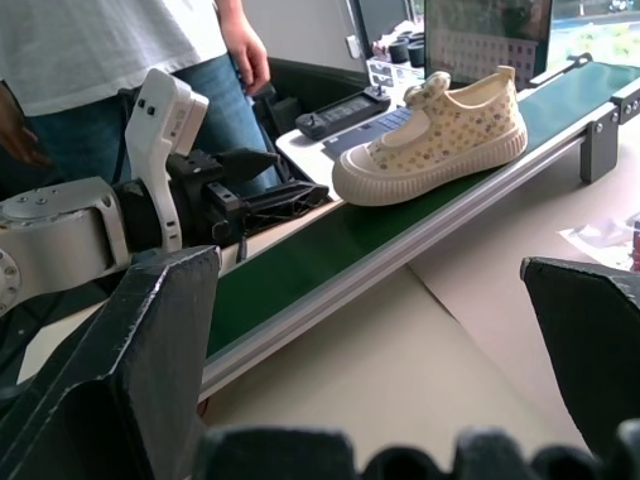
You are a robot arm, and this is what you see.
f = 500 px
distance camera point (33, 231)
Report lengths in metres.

0.270

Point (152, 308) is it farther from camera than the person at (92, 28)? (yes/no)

No

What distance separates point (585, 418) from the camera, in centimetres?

7.9

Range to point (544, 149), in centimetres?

39.4

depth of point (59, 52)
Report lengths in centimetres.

77.4

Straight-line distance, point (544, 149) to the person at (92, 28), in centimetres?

69.9

